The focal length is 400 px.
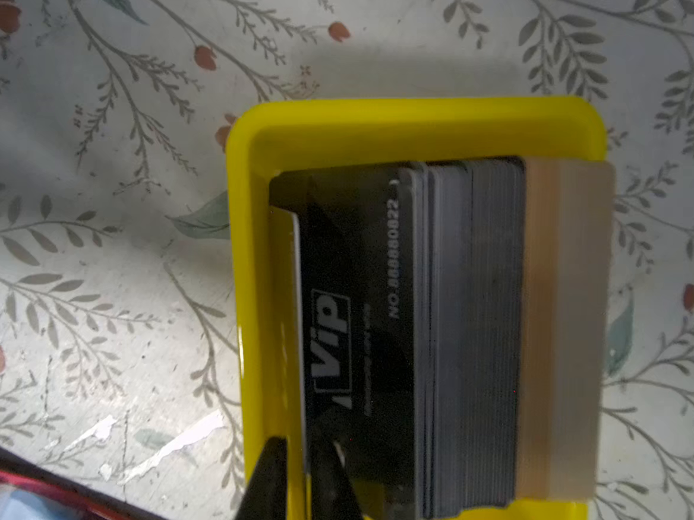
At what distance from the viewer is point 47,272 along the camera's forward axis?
0.121m

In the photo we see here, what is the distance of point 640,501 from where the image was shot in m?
0.181

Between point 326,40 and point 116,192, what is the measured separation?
83mm

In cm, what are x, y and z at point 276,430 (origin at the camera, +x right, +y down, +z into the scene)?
(-1.9, 4.1, 10.5)

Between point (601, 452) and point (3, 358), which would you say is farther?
point (601, 452)

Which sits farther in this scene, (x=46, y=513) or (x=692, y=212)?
(x=692, y=212)

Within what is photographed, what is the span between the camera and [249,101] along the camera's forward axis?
12.5 cm

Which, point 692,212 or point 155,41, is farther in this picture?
point 692,212

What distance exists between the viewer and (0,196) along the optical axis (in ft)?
0.377

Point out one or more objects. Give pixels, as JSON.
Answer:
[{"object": "yellow tray", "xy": [418, 122]}]

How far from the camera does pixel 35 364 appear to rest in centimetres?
12.5

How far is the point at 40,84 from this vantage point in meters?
0.112

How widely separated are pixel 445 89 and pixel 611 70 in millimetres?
61

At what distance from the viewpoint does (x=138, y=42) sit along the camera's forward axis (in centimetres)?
11.6

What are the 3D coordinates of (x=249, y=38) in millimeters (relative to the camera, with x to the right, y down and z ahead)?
(-32, -67, 122)

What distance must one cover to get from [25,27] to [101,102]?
0.097 ft

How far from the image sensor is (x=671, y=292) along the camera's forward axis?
168mm

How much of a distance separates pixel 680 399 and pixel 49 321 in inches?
9.32
